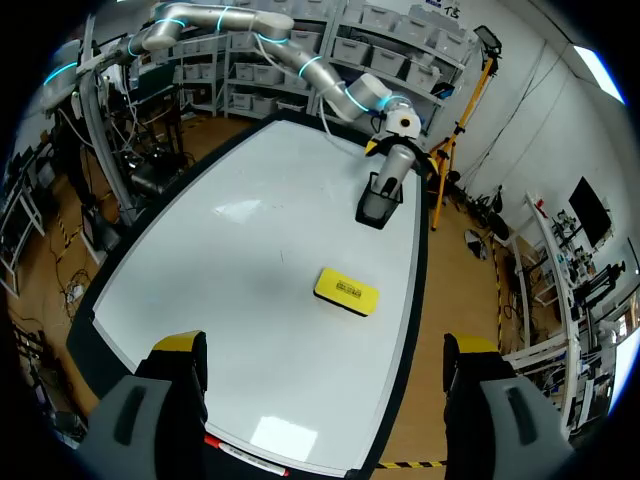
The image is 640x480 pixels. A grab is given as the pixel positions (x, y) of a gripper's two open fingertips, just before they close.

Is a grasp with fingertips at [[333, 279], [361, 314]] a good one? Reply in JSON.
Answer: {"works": false, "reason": "too_narrow"}

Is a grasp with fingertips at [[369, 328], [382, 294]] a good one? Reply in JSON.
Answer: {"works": false, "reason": "slips"}

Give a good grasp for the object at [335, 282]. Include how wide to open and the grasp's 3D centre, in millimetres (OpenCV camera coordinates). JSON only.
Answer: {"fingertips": [[355, 323], [363, 281]], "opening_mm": 85, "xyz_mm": [61, 102, 366]}

